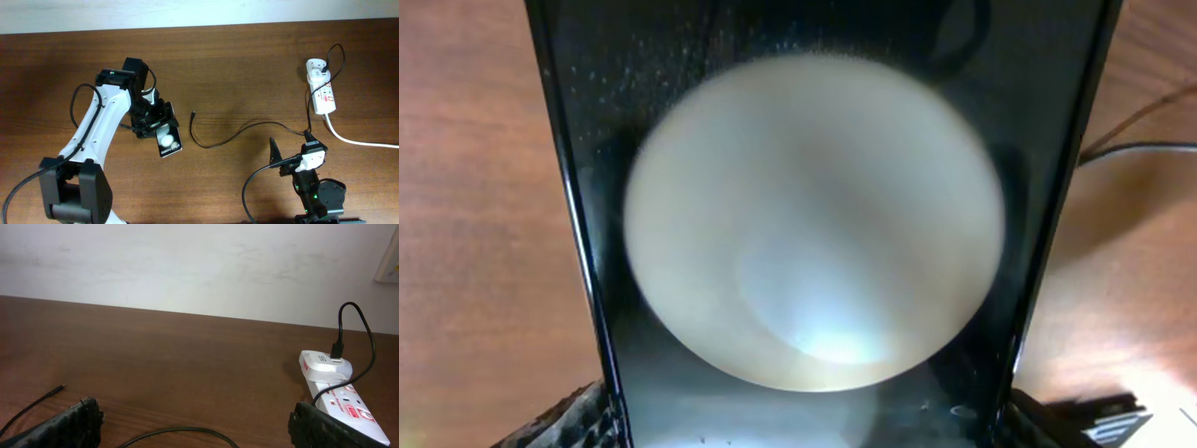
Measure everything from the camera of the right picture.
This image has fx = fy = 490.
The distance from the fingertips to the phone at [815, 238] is 4.1 cm.
